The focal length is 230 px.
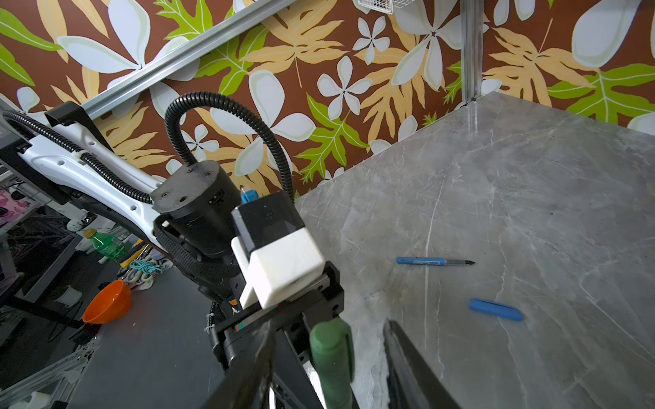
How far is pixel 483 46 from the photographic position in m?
0.624

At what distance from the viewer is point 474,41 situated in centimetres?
61.8

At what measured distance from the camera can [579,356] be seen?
0.259m

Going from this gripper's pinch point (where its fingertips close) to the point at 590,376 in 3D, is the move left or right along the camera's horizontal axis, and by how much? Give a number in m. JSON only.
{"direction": "right", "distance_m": 0.284}

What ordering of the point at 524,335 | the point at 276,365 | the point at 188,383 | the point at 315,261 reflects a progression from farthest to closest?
1. the point at 188,383
2. the point at 524,335
3. the point at 276,365
4. the point at 315,261

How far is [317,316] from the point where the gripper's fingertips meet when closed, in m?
0.067

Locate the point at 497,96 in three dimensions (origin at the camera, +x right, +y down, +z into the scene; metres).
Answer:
(0.468, -0.275, 0.632)

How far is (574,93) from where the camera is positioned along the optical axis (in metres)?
0.476

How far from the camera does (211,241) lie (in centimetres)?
18.9

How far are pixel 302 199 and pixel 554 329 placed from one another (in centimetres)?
55.3

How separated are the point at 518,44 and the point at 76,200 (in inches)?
35.13

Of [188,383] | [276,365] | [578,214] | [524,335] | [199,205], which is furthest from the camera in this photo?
[188,383]

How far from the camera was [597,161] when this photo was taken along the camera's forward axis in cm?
40.0

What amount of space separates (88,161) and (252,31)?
0.400 metres

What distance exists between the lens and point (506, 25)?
0.540 metres

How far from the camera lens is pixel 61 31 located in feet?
1.387

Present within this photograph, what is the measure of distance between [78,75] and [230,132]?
0.289 m

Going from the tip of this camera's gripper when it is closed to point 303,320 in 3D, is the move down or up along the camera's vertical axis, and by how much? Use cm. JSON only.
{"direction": "down", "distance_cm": 2.7}

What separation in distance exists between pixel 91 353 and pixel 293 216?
0.827 meters

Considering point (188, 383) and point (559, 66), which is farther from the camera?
point (559, 66)

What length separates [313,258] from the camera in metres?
0.111

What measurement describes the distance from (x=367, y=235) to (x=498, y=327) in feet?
0.828

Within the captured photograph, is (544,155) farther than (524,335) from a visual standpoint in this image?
Yes

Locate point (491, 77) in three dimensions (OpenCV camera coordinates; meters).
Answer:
(0.460, -0.329, 0.642)

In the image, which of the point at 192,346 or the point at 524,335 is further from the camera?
the point at 192,346

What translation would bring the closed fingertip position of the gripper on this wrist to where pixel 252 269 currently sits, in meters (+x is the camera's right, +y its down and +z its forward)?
(-0.035, -0.020, 0.018)

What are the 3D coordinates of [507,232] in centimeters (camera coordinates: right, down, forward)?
(29.8, 4.6, 38.1)
